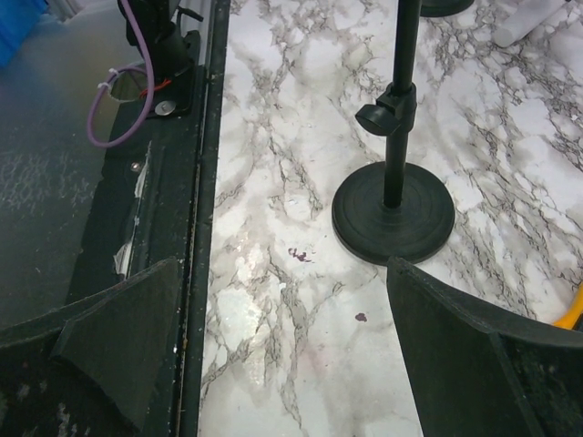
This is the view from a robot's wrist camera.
<question>Which way is the round-based mic holder near (393, 209) from the fingertips, left or right, and how far? Answer in a sentence.</question>
<answer>Taken left-right from the claw, the round-based mic holder near (393, 209) is located 3.9 inches to the right.</answer>
<question>How far should I advance the hand so its fingertips are level with the round-based mic holder near (393, 209)? Answer in a sentence.</question>
<answer>The forward distance from the fingertips along the tool axis to the round-based mic holder near (393, 209) is 5.6 inches.</answer>
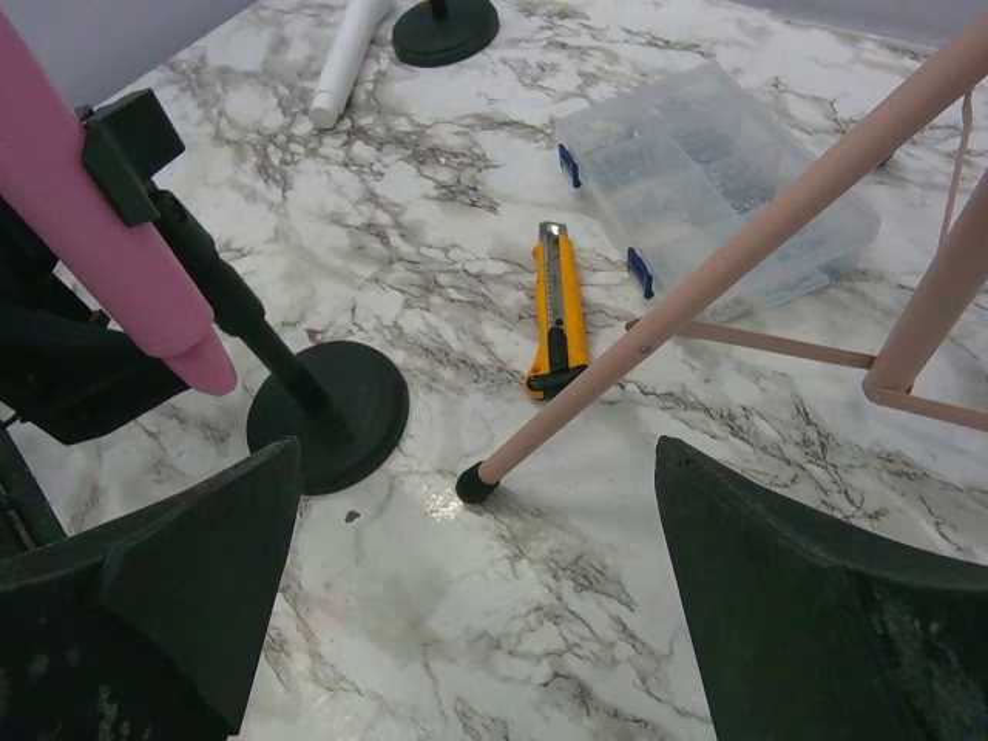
<question>Which way is the yellow-and-black utility knife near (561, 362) from the fingertips, left or right, and how far? Answer in a sentence.</question>
<answer>Taken left-right from the claw, the yellow-and-black utility knife is located 1.8 inches to the right.</answer>
<question>How far should I advance the hand so its fingertips are level with the pink microphone? Answer in a sentence.</question>
<answer>The forward distance from the fingertips along the tool axis to the pink microphone is 3.4 inches.</answer>
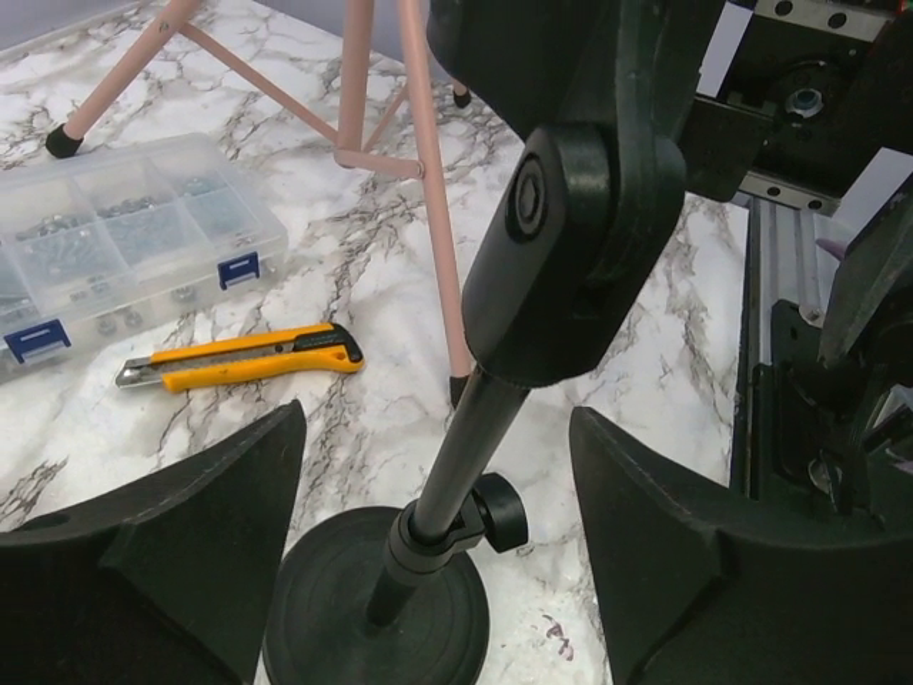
<question>Which way is the yellow-and-black utility knife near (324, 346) from the fingertips, left or right, and how far? Answer in a sentence.</question>
<answer>Taken left-right from the claw, the yellow-and-black utility knife is located 3.3 inches to the left.</answer>
<question>How far should I advance the hand so its fingertips are level with the yellow-and-black utility knife? Answer in a sentence.</question>
<answer>The forward distance from the fingertips along the tool axis to the yellow-and-black utility knife is 6.1 inches.</answer>
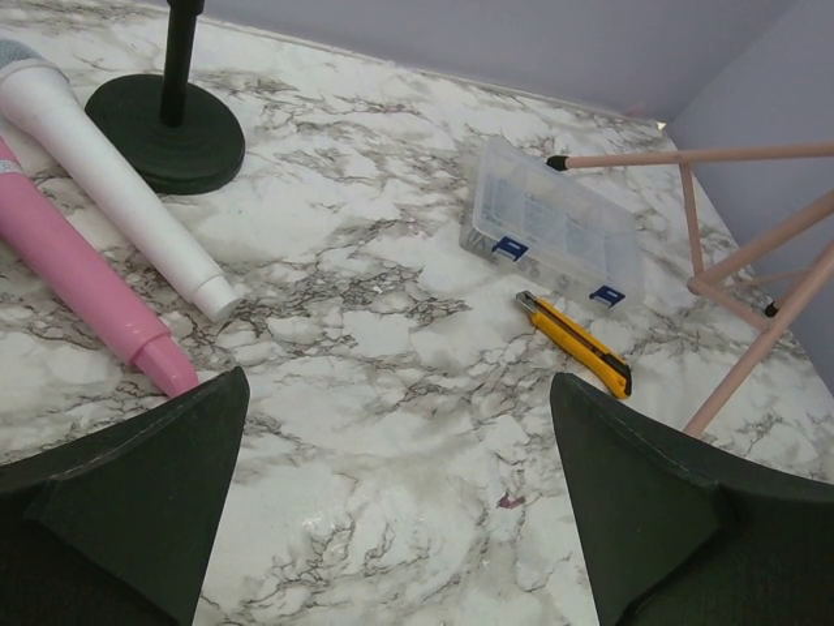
<question>Which way is the white microphone near (39, 103) from the fingertips, left or right, and how far? Answer in a sentence.</question>
<answer>Taken left-right from the claw, the white microphone near (39, 103) is located 9.6 inches to the left.</answer>
<question>How far should I advance the hand so its fingertips are level with the white microphone near (39, 103)? Answer in a sentence.</question>
<answer>The forward distance from the fingertips along the tool axis to the white microphone near (39, 103) is 9.4 inches.</answer>
